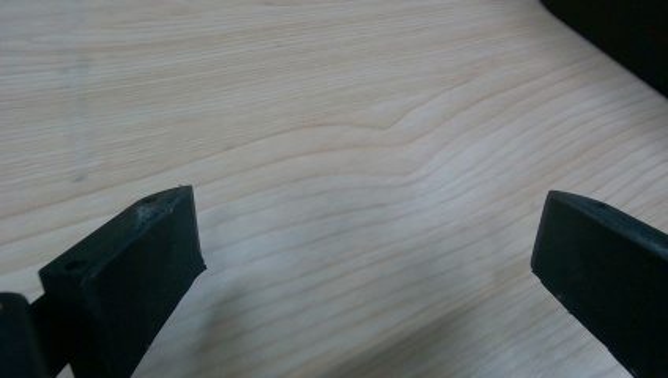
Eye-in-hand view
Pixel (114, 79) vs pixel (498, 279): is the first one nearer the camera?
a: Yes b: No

b: No

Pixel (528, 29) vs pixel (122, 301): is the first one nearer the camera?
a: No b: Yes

a: No

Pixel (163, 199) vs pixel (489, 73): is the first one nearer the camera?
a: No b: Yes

b: Yes

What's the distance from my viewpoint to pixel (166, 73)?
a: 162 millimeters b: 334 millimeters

a: 162 millimeters

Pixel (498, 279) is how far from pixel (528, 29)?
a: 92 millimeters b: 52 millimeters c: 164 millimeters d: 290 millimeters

c: 164 millimeters

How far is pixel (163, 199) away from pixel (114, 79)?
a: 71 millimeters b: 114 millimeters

b: 114 millimeters

